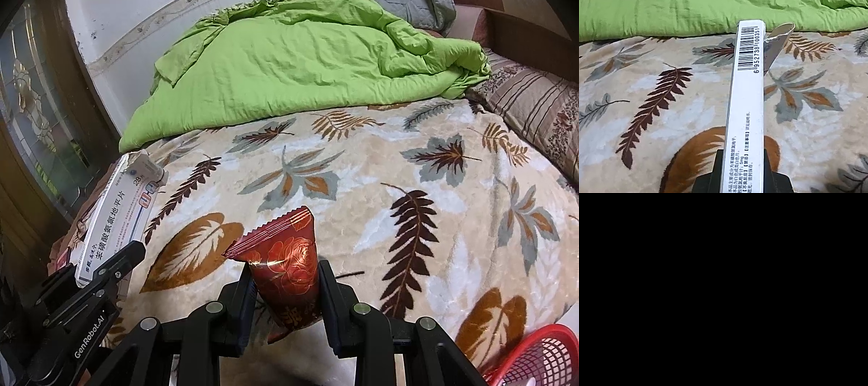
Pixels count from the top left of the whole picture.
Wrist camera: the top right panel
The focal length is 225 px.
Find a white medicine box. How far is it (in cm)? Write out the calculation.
Pixel: (744, 131)
Edges: (726, 133), (764, 134)
Span in pixels = √((764 - 726)² + (134 - 133)²) = 38 px
Physical span ≈ 1.4 cm
Distance from the camera = focal length · physical span / span in pixels = 225 · 1.4 / 38 = 8.3 cm
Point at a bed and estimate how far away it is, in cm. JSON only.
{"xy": [816, 81], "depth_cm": 37.5}
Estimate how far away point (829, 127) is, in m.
0.28
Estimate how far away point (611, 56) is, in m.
0.45
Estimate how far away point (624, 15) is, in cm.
51.1
